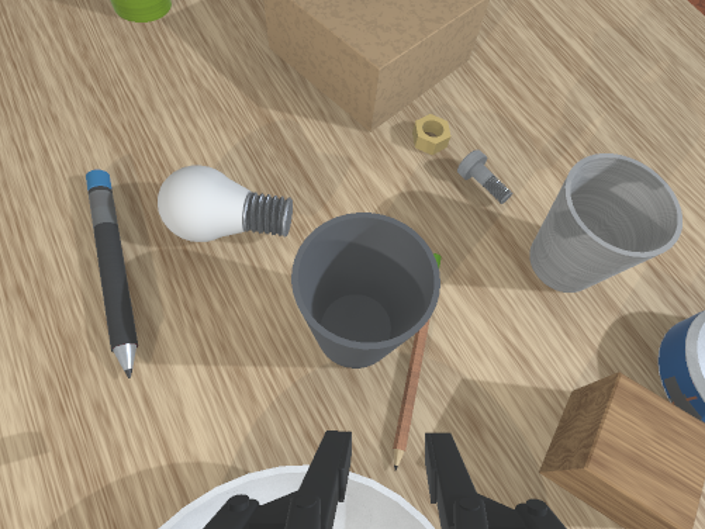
From the wrist camera's point of view, how high or low is the cup at <365, 286> relative to the gripper's aim? Tell me briefly.
You need 3.7 centimetres up.
Find the gripper-frame vertical offset from the pointing axis to the bulb. Tell me briefly.
Target offset 8.5 centimetres up.
State the lateral offset of the block at <631, 456> with respect to the gripper tips. Tell me briefly.
11.7 centimetres right, roughly.
